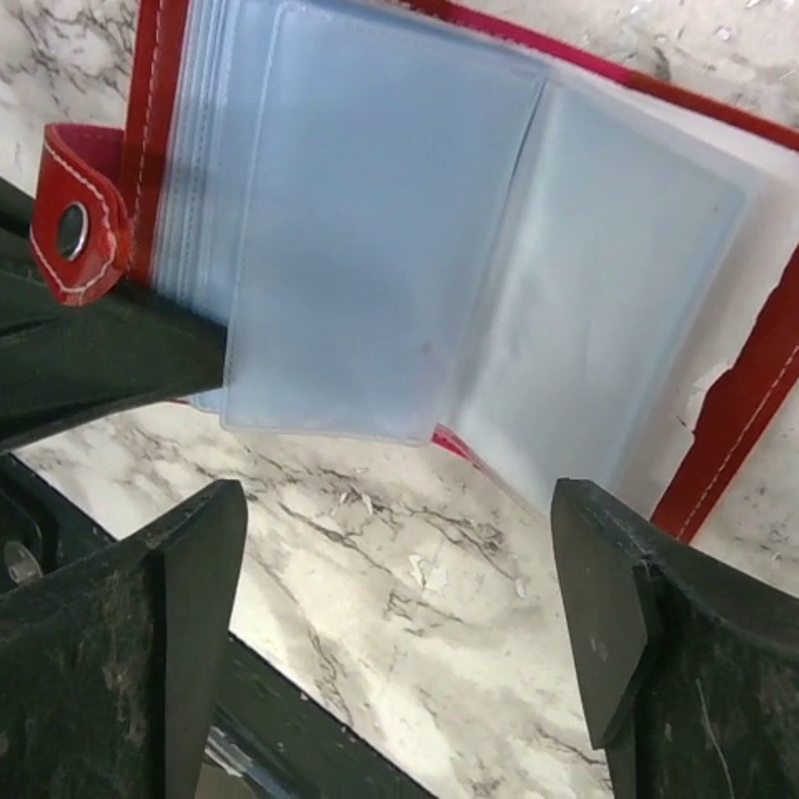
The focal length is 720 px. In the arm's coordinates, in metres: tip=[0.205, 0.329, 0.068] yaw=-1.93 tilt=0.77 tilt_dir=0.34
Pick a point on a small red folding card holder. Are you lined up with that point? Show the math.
Small red folding card holder: at (793, 320)
Going straight down, the gripper lands at: (499, 427)
Error right in the picture ≈ 0.064 m
Error up in the picture ≈ 0.034 m
Picture right, in the arm's axes = (cos(yaw), sin(yaw)) = (cos(-1.93), sin(-1.93)) = (-0.352, -0.936)
Picture up, in the arm's axes = (-sin(yaw), cos(yaw)) = (0.936, -0.352)
Move = error right × picture right + error up × picture up = 0.064 × (-0.352, -0.936) + 0.034 × (0.936, -0.352) = (0.009, -0.072) m
Goal = tip + move = (0.205, 0.329) + (0.009, -0.072) = (0.214, 0.257) m
Length of the move = √(0.009² + (-0.072)²) = 0.073 m
Lined up (within 0.02 m)? 0.073 ≥ 0.02, so no
